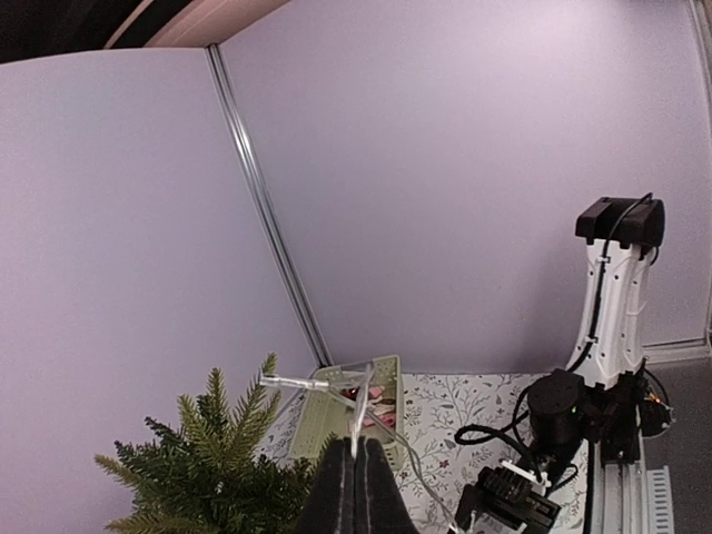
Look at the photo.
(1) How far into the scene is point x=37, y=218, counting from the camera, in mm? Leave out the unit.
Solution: 486
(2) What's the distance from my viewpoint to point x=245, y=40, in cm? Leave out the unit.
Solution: 80.6
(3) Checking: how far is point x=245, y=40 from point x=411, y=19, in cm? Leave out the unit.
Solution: 42.5
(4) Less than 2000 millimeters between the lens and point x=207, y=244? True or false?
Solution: True
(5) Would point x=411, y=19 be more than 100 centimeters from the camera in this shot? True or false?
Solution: False
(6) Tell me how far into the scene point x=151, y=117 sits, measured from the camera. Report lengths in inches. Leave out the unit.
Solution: 27.5
